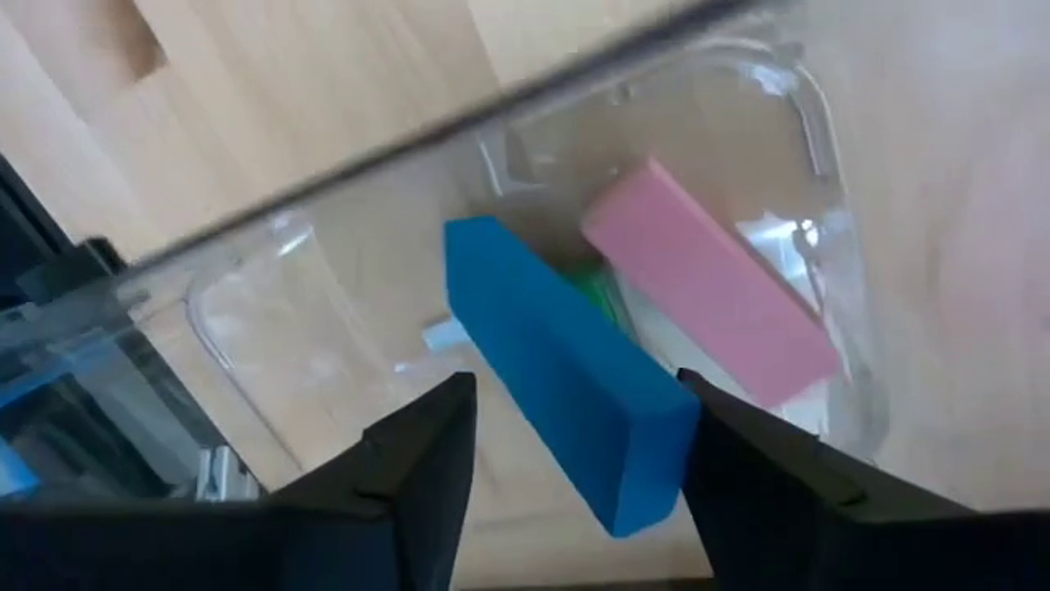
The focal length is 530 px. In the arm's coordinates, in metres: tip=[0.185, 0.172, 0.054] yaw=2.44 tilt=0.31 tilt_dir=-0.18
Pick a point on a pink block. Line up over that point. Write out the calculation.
Pink block: at (704, 288)
Going straight down, the gripper lands at: (615, 271)
Offset right in the picture ≈ 0.024 m
Offset up in the picture ≈ 0.006 m, after correcting for the viewing angle (in raw pixels, the point is below the landing spot)
Picture right, in the arm's axes = (cos(yaw), sin(yaw)) = (cos(2.44), sin(2.44)) = (-0.764, 0.645)
Picture up, in the arm's axes = (-sin(yaw), cos(yaw)) = (-0.645, -0.764)
Move = offset right · picture right + offset up · picture up = 0.024 · (-0.764, 0.645) + 0.006 · (-0.645, -0.764) = (-0.022, 0.011) m
New position = tip + move = (0.185, 0.172) + (-0.022, 0.011) = (0.163, 0.183) m
Distance to move = √((-0.022)² + 0.011²) = 0.025 m
Lined up to begin with (within 0.02 m)? 0.025 ≥ 0.02, so no
